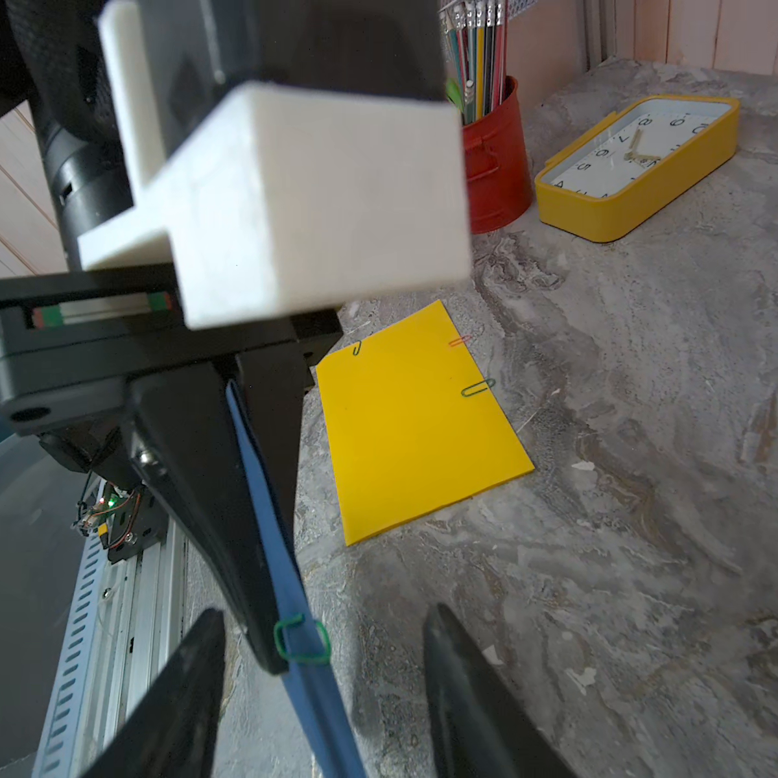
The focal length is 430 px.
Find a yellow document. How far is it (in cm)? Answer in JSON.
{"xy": [424, 439], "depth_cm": 37.1}
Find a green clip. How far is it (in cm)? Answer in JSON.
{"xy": [298, 620], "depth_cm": 10.2}
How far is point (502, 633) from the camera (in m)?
0.26
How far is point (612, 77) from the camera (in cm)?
56.6
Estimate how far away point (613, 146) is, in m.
0.42
